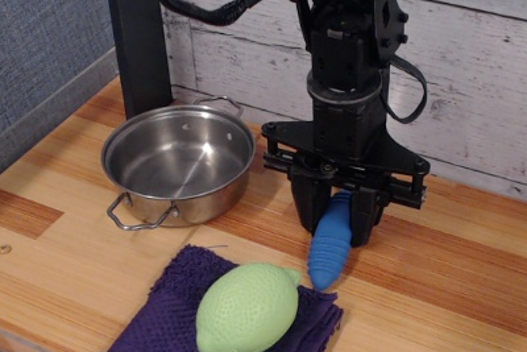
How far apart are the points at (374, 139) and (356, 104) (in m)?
0.05
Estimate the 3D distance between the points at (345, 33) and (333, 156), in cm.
7.8
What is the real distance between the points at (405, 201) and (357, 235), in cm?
4.0
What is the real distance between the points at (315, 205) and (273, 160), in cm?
3.8
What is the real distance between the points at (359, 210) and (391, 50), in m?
0.10
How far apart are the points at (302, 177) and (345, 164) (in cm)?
3.2
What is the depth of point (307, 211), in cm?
49.4
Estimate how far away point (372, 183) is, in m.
0.46
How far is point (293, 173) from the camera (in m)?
0.48
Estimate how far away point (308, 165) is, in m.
0.48
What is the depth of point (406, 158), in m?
0.45
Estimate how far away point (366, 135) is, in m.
0.45
